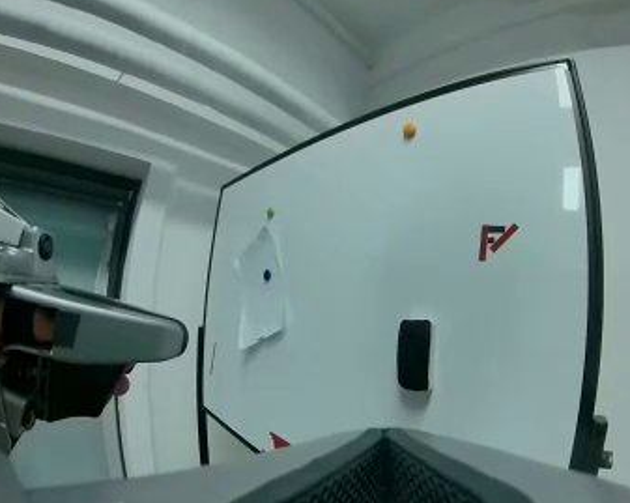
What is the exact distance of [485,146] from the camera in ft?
1.340

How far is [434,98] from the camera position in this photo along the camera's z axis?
507 mm

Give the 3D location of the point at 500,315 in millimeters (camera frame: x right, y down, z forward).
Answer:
(261, 88, 337)

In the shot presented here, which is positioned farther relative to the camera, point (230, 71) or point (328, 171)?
point (230, 71)

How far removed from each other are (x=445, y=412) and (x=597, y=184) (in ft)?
1.355

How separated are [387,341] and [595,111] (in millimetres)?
1293

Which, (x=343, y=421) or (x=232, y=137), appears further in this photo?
(x=232, y=137)

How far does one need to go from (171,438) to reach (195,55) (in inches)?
60.20

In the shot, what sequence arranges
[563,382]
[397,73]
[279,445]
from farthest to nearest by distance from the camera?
[397,73] > [279,445] > [563,382]

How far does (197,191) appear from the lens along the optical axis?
138.0cm

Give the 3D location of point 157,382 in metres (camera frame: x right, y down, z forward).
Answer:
(-0.721, 0.551, 1.149)

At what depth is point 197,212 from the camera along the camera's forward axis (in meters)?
1.371

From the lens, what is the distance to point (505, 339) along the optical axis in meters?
0.322

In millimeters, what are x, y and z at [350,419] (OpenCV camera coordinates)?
(58, 331, 497)

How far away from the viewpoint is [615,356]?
0.553m

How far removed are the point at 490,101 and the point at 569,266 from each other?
1.058 ft

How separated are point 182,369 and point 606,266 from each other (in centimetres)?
178.3

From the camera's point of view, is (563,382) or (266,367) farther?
(266,367)

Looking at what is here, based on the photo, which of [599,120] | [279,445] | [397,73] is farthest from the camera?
[397,73]

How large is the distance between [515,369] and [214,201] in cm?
143.1

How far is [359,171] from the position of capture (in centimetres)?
61.7

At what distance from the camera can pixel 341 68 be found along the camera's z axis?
1906 millimetres

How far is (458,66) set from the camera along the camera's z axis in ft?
4.723
